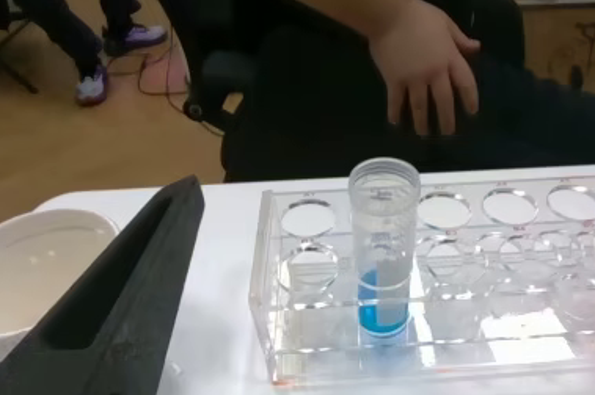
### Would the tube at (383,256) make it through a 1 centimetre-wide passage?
No

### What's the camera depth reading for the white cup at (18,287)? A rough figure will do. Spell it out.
Twenty-four centimetres

